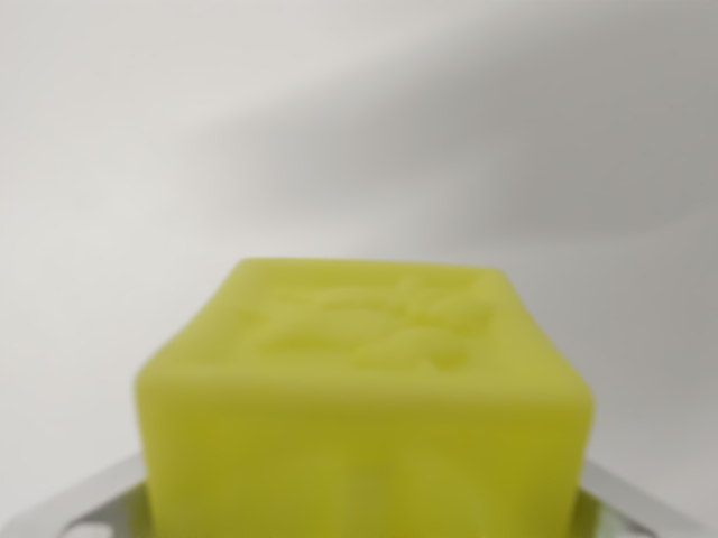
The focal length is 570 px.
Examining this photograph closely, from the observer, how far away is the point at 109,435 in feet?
0.83

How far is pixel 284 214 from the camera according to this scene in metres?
0.22

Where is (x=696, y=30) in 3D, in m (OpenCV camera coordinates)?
(0.116, -0.085, 0.202)

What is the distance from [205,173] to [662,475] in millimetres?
238

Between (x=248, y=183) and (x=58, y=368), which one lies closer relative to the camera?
(x=248, y=183)

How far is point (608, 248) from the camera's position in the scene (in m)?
0.23

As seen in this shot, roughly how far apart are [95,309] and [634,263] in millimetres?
219

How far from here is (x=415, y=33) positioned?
203 millimetres

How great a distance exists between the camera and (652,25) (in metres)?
0.20

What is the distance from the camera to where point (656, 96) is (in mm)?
209

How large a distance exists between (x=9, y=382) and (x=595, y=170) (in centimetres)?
25.7

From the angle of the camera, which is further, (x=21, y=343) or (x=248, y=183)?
(x=21, y=343)

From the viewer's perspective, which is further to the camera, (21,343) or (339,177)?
(21,343)

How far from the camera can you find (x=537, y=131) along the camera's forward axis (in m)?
0.21

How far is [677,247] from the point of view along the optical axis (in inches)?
8.91

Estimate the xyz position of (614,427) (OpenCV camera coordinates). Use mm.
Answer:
(108, 69, 251)

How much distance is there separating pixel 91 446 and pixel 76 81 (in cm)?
15.5

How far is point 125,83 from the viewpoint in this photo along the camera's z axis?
0.21 m

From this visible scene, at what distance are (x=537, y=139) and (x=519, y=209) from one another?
27mm

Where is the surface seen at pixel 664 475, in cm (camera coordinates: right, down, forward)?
(13.4, 9.3, 25.8)

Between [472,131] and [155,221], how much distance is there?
0.13 m
